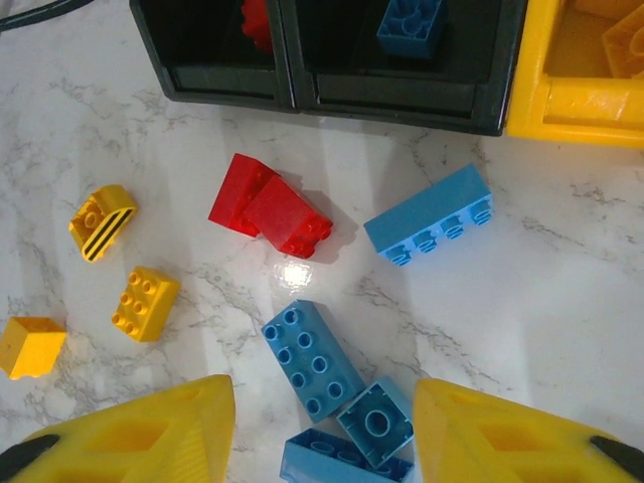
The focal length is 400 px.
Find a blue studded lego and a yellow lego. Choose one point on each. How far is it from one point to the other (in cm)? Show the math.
Blue studded lego: at (320, 372), depth ≈ 21.5 cm
Yellow lego: at (32, 341), depth ≈ 31.8 cm
Difference in the image plane ≈ 23.4 cm
Depth difference = 31.8 - 21.5 = 10.3 cm
Distance = √(difference in the image plane² + depth difference²) = √(23.4² + 10.3²) = 25.6 cm
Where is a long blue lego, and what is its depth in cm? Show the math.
Position in the image: (457, 201)
Opposite edges: (375, 250), (487, 188)
Size in pixels = √((487 - 375)² + (250 - 188)²) = 128 px
Real size ≈ 6.3 cm
Distance = focal length · real size / size in pixels = 400 · 6.3 / 128 = 19.7 cm
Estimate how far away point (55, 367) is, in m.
0.339
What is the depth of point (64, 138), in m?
0.397
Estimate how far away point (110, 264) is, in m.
0.335
